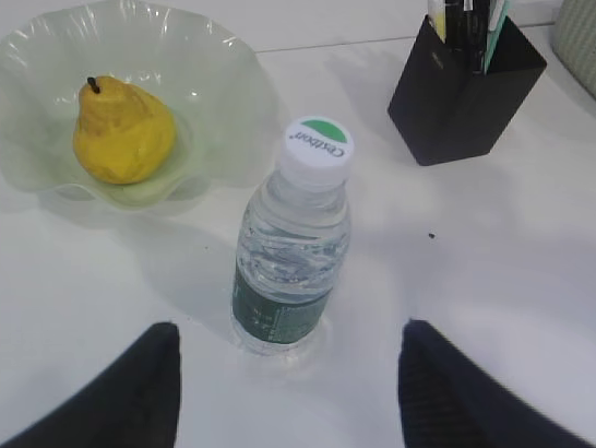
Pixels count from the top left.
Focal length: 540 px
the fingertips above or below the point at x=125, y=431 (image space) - above
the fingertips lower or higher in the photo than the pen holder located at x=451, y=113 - lower
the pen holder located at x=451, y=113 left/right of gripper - right
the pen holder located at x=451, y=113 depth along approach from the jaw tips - 32.2 cm
